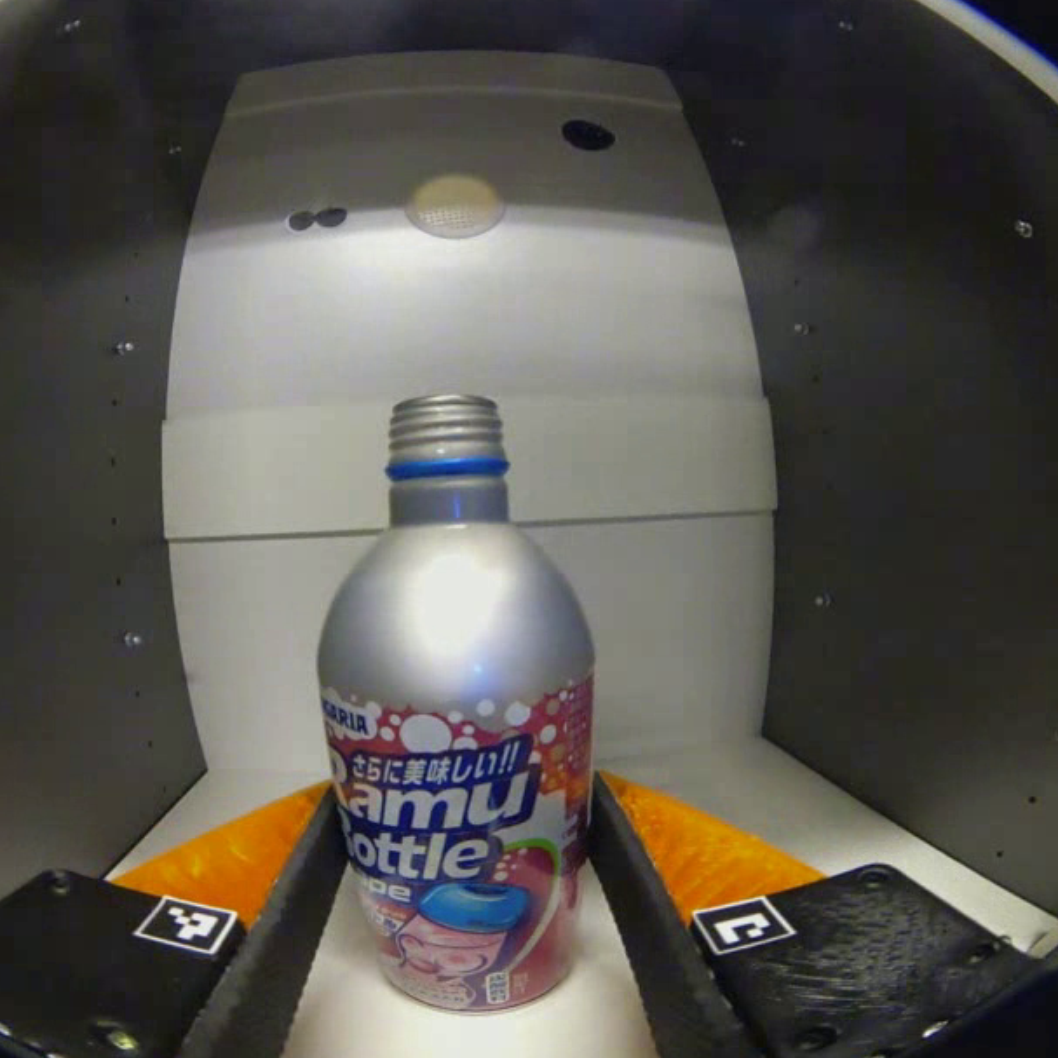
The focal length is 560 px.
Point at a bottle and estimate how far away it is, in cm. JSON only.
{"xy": [454, 642], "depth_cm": 9.7}
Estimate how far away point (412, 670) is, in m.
0.095
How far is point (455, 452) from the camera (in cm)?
10.9
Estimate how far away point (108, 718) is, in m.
0.194
